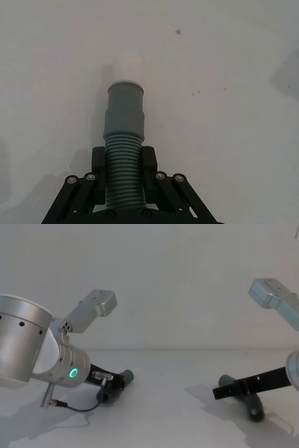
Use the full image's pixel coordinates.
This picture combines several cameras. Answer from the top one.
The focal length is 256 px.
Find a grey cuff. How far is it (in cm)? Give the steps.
Position in the image: (124, 109)
Opposite edges: (106, 109), (142, 111)
Span in the image = √((142 - 106)² + (111 - 109)²) = 36 px
True span ≈ 2.6 cm
Distance from the camera = focal length × true span / span in the image = 256 × 2.6 / 36 = 18.5 cm
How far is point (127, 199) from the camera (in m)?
0.150
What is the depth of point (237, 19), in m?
0.253
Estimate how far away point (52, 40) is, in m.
0.251
